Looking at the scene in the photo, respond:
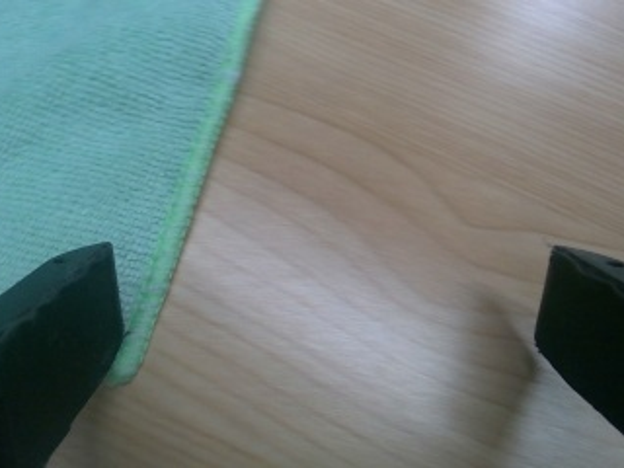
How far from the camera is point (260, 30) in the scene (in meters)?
0.138

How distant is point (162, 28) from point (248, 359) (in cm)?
10.4

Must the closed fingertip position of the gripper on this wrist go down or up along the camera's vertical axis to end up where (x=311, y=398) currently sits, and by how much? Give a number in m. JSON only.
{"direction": "down", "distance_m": 0.030}

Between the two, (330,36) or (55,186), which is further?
(330,36)

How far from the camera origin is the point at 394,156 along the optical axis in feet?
0.398

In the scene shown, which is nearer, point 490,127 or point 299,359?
point 299,359

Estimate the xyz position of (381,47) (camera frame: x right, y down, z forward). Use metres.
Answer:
(0.022, -0.061, 0.139)

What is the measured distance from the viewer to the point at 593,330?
0.074m

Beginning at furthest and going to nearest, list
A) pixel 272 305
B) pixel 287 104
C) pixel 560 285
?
pixel 287 104, pixel 272 305, pixel 560 285

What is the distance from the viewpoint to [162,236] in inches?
4.13

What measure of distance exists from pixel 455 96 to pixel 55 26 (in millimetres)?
125

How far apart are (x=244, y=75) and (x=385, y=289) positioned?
0.077m

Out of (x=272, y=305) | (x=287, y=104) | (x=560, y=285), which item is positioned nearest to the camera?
(x=560, y=285)

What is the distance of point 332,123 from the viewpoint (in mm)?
124

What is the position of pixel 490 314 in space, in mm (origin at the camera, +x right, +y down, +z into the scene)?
(43, 20, 105)

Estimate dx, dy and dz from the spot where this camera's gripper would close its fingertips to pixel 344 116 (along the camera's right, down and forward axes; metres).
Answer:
(0.007, -0.041, 0.013)

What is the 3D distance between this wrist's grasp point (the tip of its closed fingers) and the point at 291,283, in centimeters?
1.3

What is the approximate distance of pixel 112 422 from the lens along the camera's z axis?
0.087 meters

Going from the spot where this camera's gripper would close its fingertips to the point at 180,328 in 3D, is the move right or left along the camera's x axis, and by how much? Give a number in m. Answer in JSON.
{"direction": "left", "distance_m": 0.033}

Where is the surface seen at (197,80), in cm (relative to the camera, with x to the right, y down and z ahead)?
(-3.4, -4.6, 12.6)

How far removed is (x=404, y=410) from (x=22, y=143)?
0.393ft

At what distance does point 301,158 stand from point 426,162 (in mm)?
35

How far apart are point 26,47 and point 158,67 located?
0.041 m

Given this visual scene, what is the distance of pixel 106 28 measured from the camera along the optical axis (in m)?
0.126

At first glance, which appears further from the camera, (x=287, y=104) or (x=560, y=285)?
(x=287, y=104)

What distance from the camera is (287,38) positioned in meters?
0.137

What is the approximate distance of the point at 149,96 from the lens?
12.1 centimetres
